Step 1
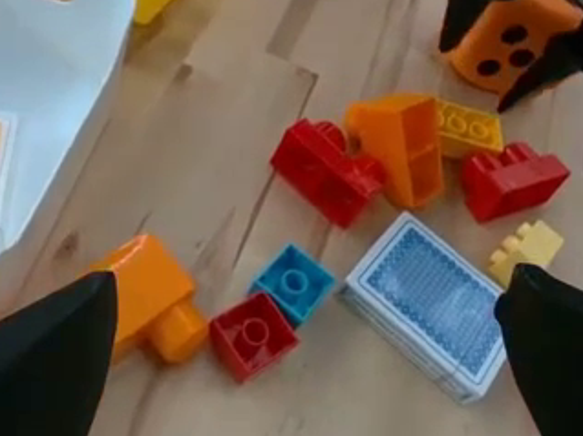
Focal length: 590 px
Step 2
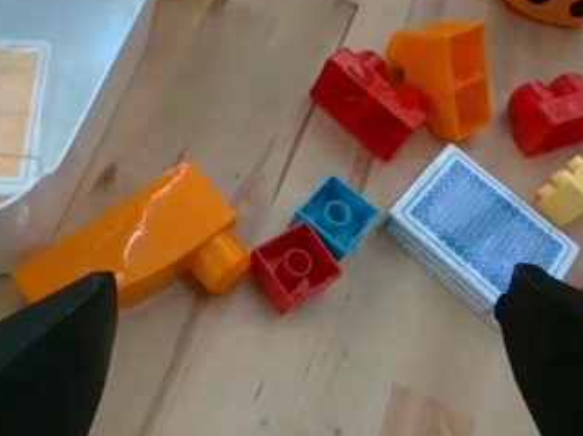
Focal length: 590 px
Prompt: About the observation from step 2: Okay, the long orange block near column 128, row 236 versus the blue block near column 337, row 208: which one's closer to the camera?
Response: the long orange block

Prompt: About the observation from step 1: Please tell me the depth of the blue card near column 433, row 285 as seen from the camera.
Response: 13 inches

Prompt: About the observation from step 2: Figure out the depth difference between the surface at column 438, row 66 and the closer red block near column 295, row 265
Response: 2 inches

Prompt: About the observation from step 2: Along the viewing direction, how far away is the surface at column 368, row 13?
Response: 16 inches

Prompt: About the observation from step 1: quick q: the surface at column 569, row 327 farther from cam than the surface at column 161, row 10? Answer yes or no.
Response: no

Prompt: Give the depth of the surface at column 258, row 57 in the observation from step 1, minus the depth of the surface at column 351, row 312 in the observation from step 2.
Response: 4 inches

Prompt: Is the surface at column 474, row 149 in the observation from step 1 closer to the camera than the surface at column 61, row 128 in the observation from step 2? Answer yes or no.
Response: no

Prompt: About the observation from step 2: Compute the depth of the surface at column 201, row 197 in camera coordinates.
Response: 11 inches

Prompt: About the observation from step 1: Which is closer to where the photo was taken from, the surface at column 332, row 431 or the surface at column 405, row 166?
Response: the surface at column 332, row 431

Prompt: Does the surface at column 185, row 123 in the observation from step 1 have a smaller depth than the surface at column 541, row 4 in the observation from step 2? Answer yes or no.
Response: yes

